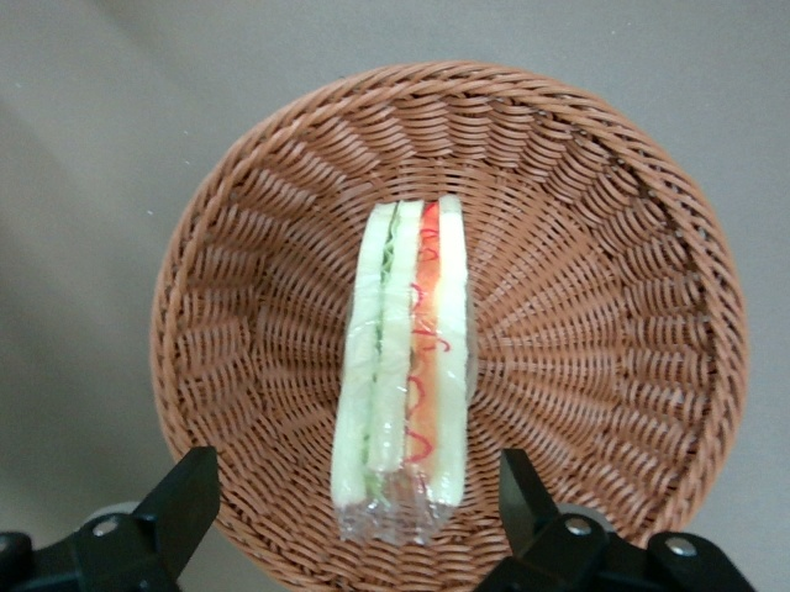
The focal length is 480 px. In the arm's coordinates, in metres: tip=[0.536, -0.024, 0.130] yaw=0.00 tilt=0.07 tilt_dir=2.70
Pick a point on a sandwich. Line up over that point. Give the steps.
Sandwich: pixel (407, 370)
Spot straight below the gripper: (366, 444)
Offset right in the picture: about 0.015 m
Offset up in the picture: about 0.022 m
Picture right, in the arm's axes = (cos(yaw), sin(yaw)) = (cos(0.00), sin(0.00)) = (1.000, 0.000)
Picture up, in the arm's axes = (-sin(yaw), cos(yaw)) = (0.000, 1.000)
Move = offset right * picture right + offset up * picture up = 0.015 * (1.000, 0.000) + 0.022 * (0.000, 1.000) = (0.015, 0.022) m
New position = tip + move = (0.536, -0.024) + (0.015, 0.022) = (0.551, -0.002) m
Length of the move = sqrt(0.015^2 + 0.022^2) = 0.027 m
Already lined up (within 0.02 m)? 0.027 >= 0.02, so no
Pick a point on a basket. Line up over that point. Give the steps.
Basket: pixel (247, 247)
Spot straight below the gripper: (366, 444)
Offset right in the picture: about -0.076 m
Offset up in the picture: about 0.069 m
Picture right, in the arm's axes = (cos(yaw), sin(yaw)) = (cos(0.00), sin(0.00)) = (1.000, 0.000)
Picture up, in the arm's axes = (-sin(yaw), cos(yaw)) = (0.000, 1.000)
Move = offset right * picture right + offset up * picture up = -0.076 * (1.000, 0.000) + 0.069 * (0.000, 1.000) = (-0.076, 0.069) m
New position = tip + move = (0.536, -0.024) + (-0.076, 0.069) = (0.460, 0.045) m
Length of the move = sqrt((-0.076)^2 + 0.069^2) = 0.103 m
Already lined up (within 0.02 m)? 0.103 >= 0.02, so no
